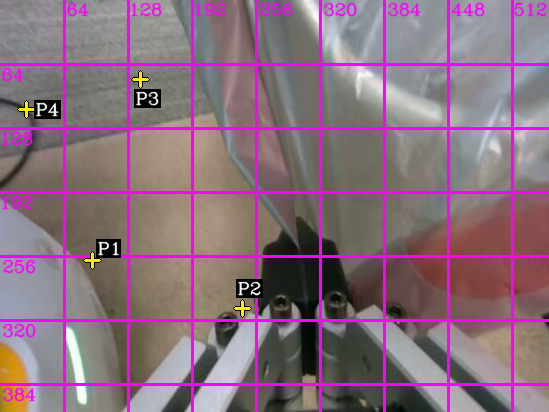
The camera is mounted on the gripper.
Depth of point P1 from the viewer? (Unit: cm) It's roughly 44.8 centimetres from the lens.
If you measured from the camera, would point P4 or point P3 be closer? Point P4 sits closer.
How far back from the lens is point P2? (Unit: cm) It's about 49.2 centimetres away.
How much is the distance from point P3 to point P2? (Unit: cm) About 45.5 centimetres.
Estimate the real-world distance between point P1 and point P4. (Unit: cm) About 29.2 centimetres, straight-line.
